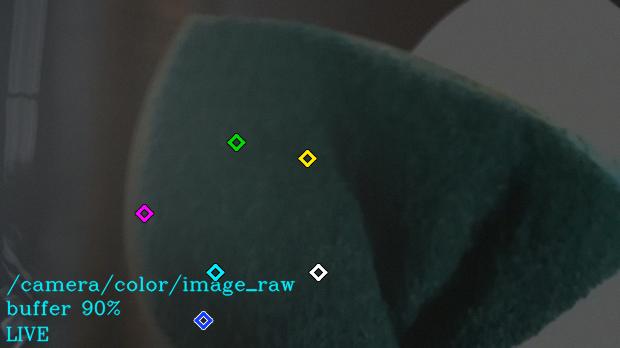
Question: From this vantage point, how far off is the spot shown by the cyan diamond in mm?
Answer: 79 mm

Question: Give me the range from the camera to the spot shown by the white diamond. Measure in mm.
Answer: 78 mm

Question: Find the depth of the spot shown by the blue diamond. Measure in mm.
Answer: 79 mm

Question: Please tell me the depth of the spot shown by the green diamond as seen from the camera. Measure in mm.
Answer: 82 mm

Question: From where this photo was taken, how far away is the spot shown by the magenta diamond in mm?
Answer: 82 mm

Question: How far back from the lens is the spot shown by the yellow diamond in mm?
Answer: 82 mm

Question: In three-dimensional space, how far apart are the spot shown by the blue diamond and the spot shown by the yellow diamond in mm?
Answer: 25 mm

